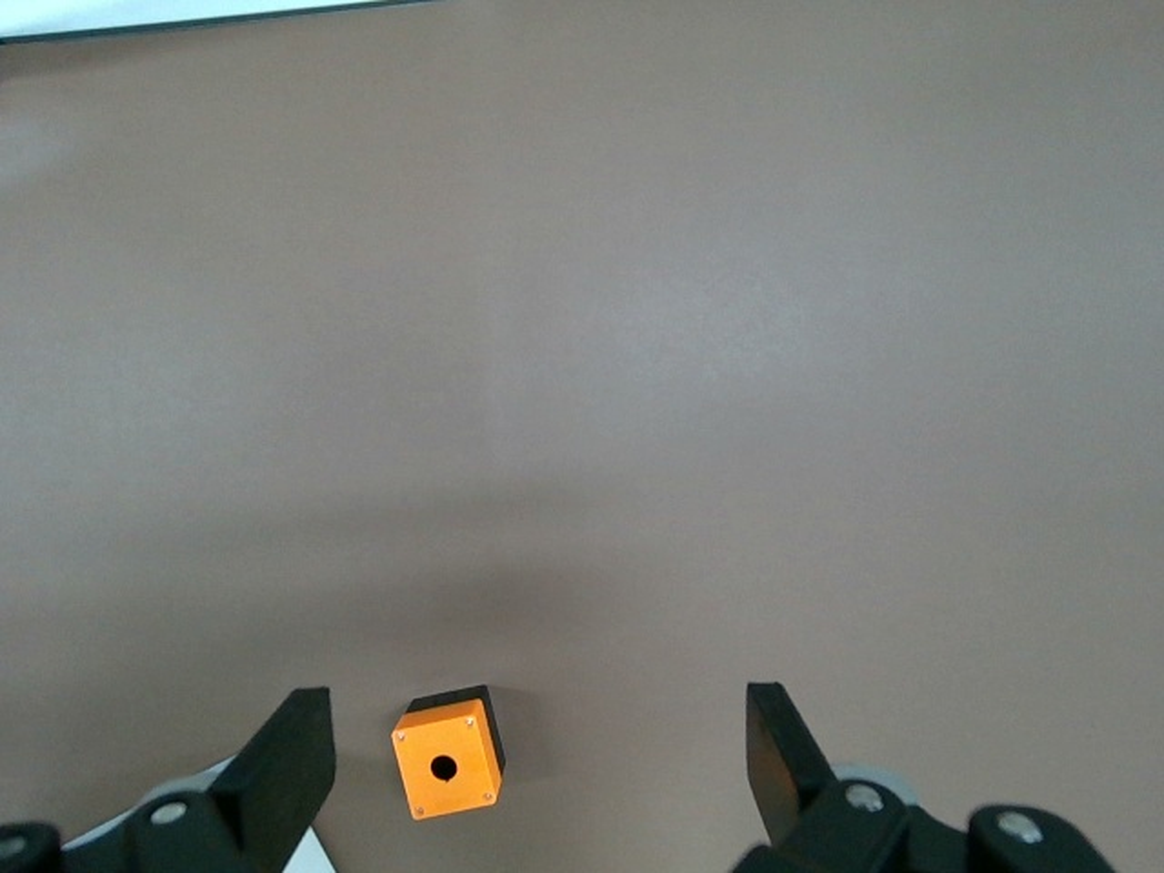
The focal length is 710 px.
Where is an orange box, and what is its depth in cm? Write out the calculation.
Position in the image: (446, 744)
Edge pixels: (436, 695), (461, 810)
Size in pixels = sqrt((461 - 436)^2 + (810 - 695)^2) = 118 px
Real size: about 9.8 cm
Distance from the camera = focal length * real size / size in pixels = 710 * 9.8 / 118 = 59.0 cm
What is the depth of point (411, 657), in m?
0.640
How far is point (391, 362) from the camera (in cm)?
62.1
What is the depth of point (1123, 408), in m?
0.603
